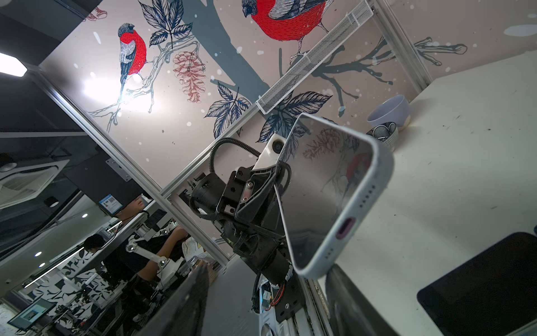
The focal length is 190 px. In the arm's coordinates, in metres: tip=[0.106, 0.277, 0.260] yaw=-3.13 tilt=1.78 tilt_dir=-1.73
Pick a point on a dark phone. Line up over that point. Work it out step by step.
Dark phone: pixel (482, 300)
Where the gripper would land: below the image
Error right in the image ≈ 0.118 m
Error up in the image ≈ 0.093 m
Image right, in the arm's axes = (cos(yaw), sin(yaw)) = (cos(-3.13), sin(-3.13)) = (-1.000, -0.012)
Image up, in the arm's axes = (-sin(yaw), cos(yaw)) = (0.012, -1.000)
Move = error right × image right + error up × image up = 0.118 × (-1.000, -0.012) + 0.093 × (0.012, -1.000) = (-0.117, -0.094) m
New position = tip + move = (0.106, 0.277) + (-0.117, -0.094) = (-0.011, 0.183) m
Length of the move = √((-0.117)² + (-0.094)²) = 0.150 m
Already lined up (within 0.02 m)? 0.150 ≥ 0.02, so no
